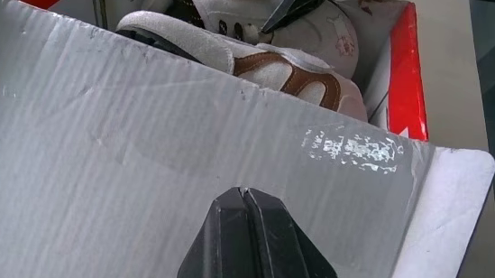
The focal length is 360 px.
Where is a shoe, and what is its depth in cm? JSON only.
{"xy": [292, 71], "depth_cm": 17.2}
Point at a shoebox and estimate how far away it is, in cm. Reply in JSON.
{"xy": [84, 146], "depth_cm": 12.6}
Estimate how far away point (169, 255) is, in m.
0.12
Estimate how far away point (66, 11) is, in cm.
17.6
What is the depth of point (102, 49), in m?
0.13
